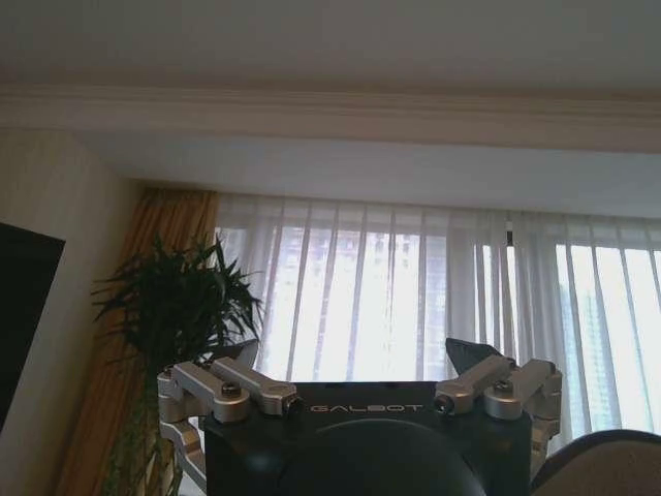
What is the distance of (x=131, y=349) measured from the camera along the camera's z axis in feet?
7.751

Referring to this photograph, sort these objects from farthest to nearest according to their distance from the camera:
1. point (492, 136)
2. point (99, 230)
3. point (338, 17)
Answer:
point (99, 230) → point (492, 136) → point (338, 17)

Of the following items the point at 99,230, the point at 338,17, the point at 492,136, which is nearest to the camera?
the point at 338,17

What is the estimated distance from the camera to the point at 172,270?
70.47 inches

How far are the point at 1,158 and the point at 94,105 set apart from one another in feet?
1.749

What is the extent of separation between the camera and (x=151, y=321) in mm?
1756

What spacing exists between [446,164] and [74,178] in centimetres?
196.7

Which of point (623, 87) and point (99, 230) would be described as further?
point (99, 230)

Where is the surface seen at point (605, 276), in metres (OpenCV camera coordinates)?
(1.715, 0.151, 2.539)

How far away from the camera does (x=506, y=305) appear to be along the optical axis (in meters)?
2.514

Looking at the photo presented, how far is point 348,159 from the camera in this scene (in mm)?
2116

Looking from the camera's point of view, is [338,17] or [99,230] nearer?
[338,17]

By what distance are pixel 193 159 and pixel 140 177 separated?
496 mm

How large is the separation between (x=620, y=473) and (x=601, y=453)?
0.274ft

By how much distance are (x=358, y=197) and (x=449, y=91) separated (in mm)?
878

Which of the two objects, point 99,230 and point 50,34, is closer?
point 50,34

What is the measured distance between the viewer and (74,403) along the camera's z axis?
230.5cm

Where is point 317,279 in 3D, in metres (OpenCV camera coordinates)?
(-0.097, 0.175, 2.632)

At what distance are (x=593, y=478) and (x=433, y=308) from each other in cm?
115.2

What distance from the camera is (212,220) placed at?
2.717 meters

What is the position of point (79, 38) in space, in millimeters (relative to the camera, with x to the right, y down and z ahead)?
(-1127, -949, 1795)

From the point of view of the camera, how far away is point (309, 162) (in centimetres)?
219.4

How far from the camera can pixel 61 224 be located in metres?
2.108
